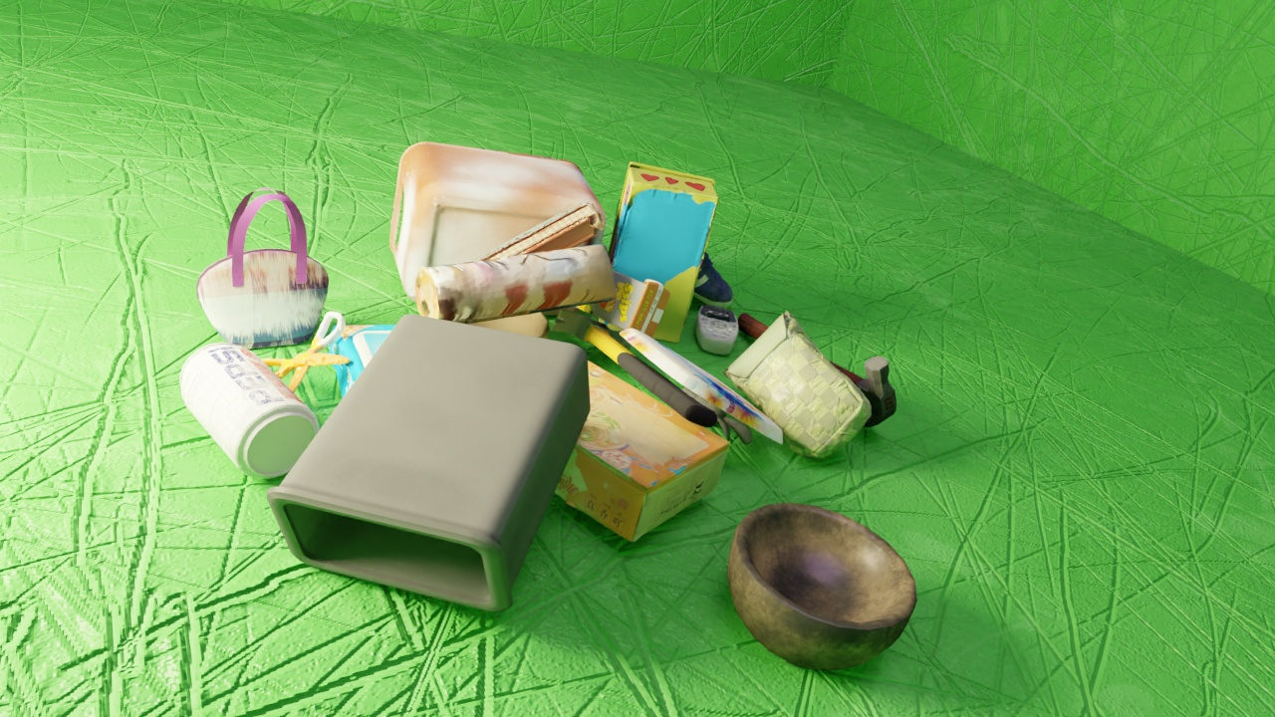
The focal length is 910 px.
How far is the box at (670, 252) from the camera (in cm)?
122.7
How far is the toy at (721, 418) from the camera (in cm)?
107.8
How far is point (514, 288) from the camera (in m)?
1.007
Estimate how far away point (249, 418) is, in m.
0.801
